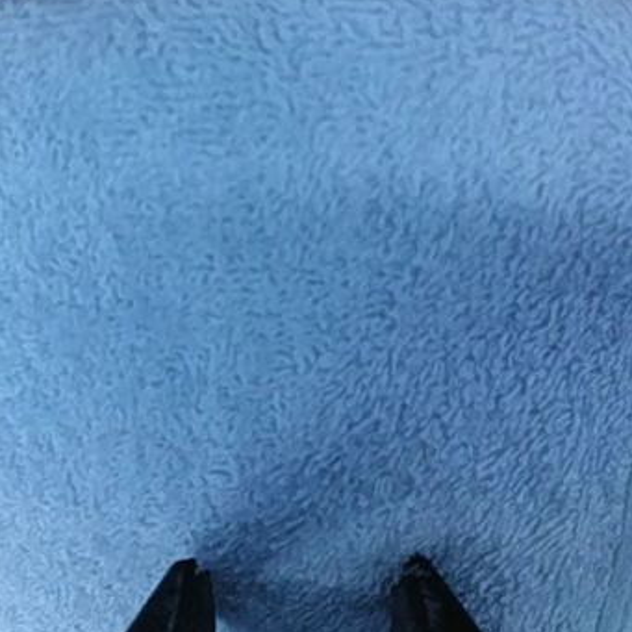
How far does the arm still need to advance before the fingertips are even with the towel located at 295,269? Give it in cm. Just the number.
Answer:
1.4
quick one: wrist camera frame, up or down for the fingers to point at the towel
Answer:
up
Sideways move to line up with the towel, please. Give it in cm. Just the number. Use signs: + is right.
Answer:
-0.1
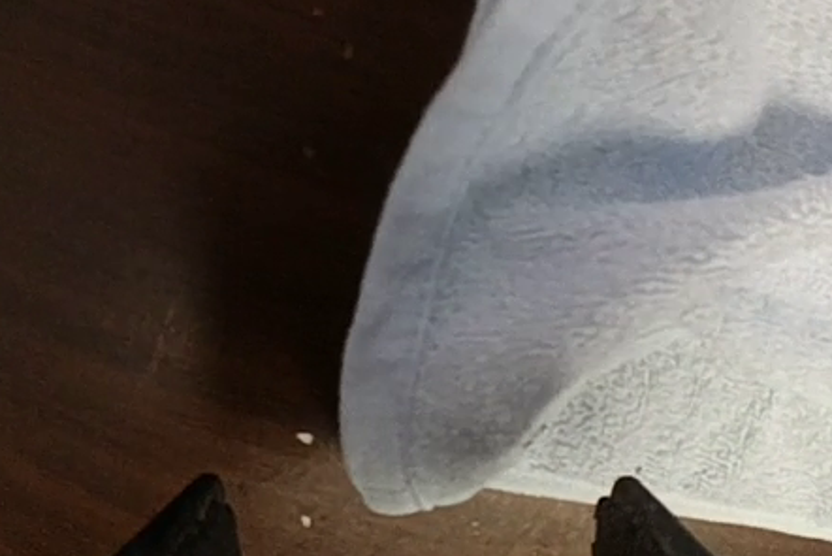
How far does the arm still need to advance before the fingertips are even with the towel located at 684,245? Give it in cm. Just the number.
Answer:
3.5
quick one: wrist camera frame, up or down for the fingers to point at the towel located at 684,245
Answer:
up
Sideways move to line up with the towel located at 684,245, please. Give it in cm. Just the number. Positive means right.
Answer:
5.1
